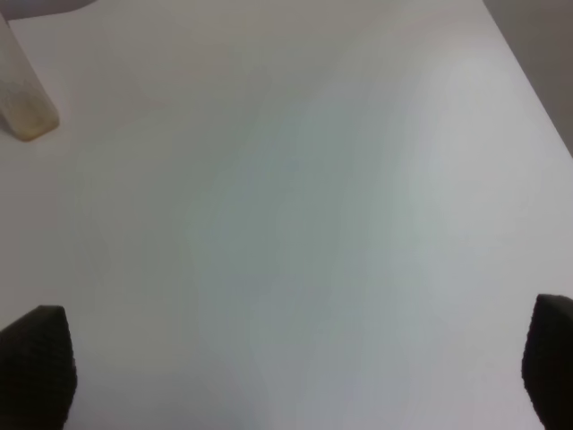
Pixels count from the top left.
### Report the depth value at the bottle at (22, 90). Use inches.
roughly 18.7 inches

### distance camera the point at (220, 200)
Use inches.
roughly 18.4 inches

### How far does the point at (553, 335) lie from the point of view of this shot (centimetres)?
roughly 11.2 centimetres

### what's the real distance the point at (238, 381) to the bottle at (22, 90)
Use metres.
roughly 0.311 metres

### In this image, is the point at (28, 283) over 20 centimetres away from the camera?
yes

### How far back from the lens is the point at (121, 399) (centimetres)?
roughly 36.0 centimetres

